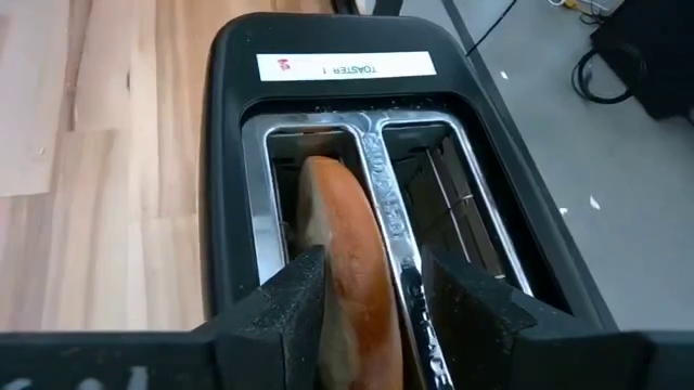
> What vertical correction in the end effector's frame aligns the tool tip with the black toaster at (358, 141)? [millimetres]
28 millimetres up
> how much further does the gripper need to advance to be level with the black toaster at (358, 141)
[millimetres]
approximately 37 millimetres
